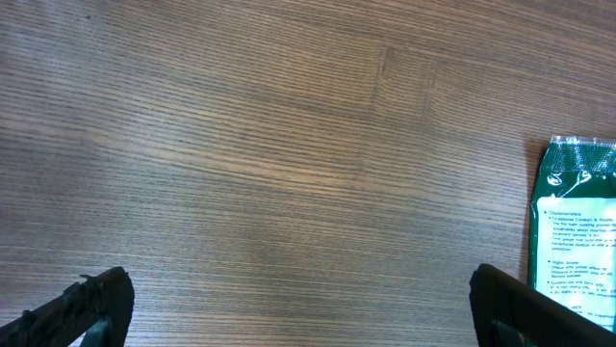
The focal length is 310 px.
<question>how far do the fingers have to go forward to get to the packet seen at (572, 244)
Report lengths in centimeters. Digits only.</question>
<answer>11.8</answer>
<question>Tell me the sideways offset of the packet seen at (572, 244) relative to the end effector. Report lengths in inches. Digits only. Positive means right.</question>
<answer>7.9</answer>
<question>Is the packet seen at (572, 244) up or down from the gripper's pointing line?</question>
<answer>down</answer>
